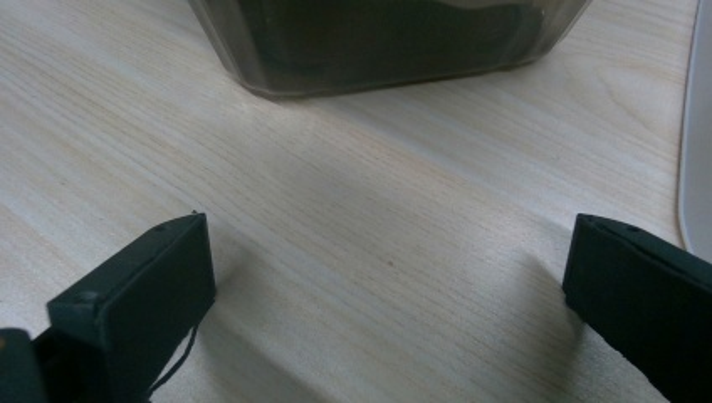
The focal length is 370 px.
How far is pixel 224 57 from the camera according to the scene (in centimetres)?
12.1

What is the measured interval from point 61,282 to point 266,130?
0.072 metres

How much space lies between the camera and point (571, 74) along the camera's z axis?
0.133m

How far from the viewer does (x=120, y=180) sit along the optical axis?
11.3 centimetres

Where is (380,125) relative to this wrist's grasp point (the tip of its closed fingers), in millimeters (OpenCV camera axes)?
(0, -34, 10)

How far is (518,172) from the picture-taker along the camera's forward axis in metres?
0.114

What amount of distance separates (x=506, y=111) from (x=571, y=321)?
70 millimetres

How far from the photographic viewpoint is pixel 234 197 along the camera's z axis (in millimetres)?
110

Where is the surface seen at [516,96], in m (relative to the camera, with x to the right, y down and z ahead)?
(0.057, -0.038, 0.128)

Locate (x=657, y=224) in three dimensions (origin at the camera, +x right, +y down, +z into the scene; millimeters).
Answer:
(89, 6, 107)

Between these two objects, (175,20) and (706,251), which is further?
(175,20)

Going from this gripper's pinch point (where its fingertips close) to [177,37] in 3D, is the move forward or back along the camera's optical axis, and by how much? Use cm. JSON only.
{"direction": "forward", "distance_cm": 2.9}

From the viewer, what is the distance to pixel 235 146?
0.388ft

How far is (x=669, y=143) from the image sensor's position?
119 millimetres

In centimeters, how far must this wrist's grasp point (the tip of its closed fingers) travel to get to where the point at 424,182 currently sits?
1.9

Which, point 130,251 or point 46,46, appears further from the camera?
point 46,46

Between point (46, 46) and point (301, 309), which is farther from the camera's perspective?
point (46, 46)

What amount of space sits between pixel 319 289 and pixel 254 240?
0.024 meters

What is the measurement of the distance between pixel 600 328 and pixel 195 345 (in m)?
0.094

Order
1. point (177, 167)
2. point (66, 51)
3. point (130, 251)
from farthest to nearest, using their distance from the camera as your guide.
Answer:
point (66, 51), point (177, 167), point (130, 251)

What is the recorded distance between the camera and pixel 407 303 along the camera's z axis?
9.6 centimetres

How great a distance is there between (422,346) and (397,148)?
60 mm

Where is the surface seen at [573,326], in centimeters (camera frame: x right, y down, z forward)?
(5.7, 3.2, 9.4)

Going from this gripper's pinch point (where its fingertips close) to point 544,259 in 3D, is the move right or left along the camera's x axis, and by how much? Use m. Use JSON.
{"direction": "right", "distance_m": 0.044}

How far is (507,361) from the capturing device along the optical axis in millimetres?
90

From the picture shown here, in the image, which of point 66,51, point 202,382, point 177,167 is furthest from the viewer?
point 66,51

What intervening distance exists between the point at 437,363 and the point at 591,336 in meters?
0.041
